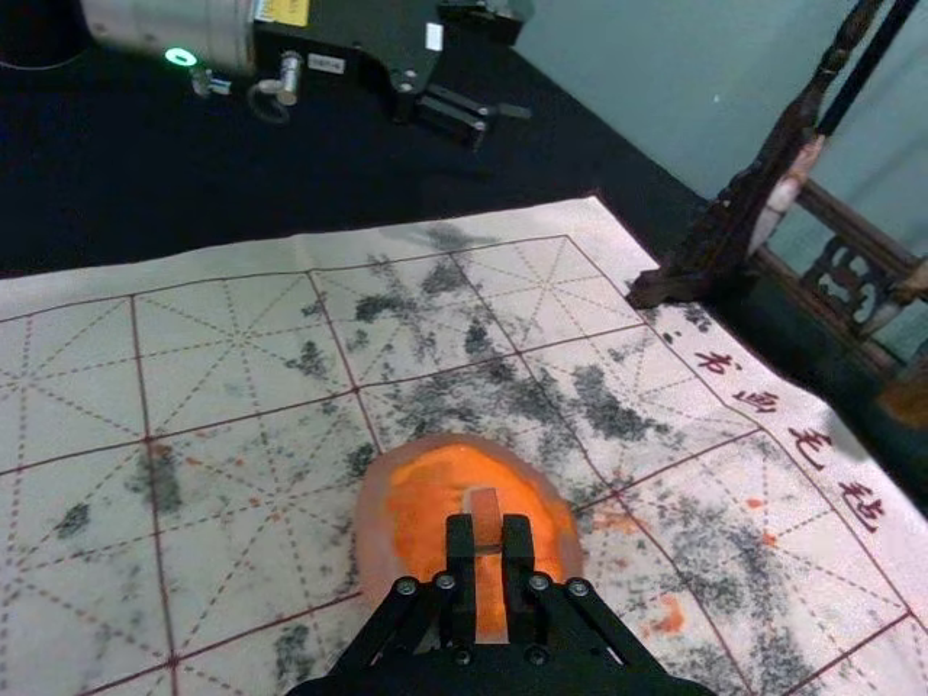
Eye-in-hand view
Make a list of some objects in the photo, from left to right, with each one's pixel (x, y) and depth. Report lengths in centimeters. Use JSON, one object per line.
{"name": "white calligraphy practice cloth", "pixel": [187, 441], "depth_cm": 26.2}
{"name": "plate with orange paint", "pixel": [408, 495], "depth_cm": 24.5}

